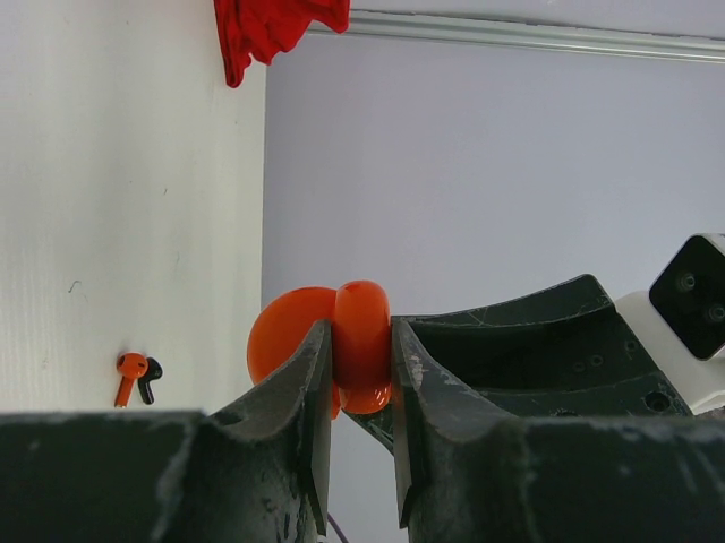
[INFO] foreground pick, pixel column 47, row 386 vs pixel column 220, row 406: Pixel column 47, row 386
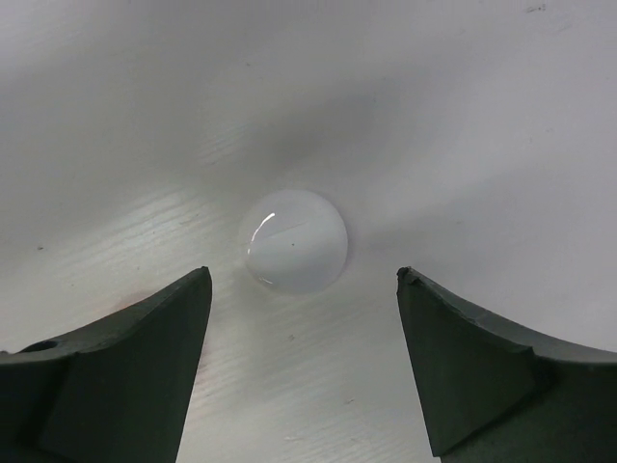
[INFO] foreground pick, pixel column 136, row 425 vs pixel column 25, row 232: Pixel column 136, row 425
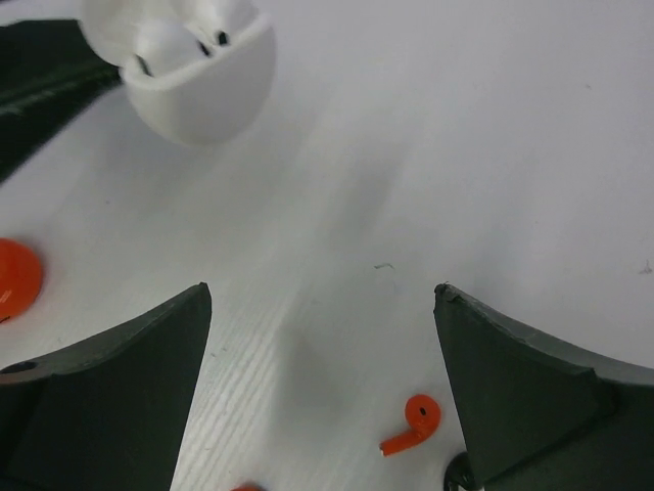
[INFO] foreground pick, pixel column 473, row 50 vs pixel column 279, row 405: Pixel column 279, row 405
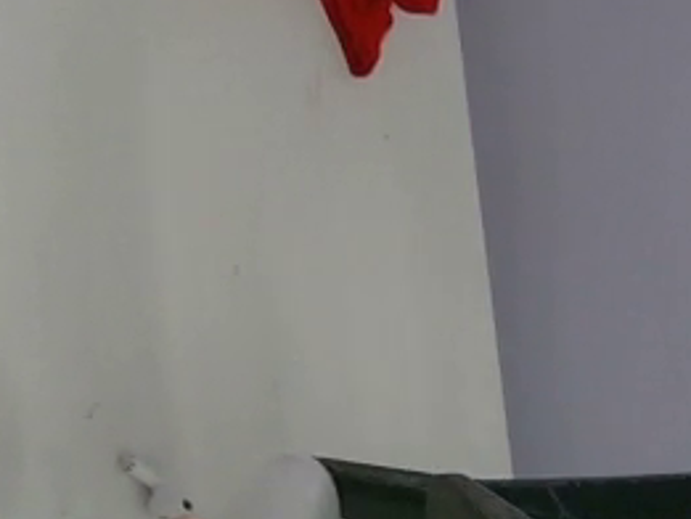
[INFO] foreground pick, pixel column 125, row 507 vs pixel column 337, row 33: Pixel column 125, row 507
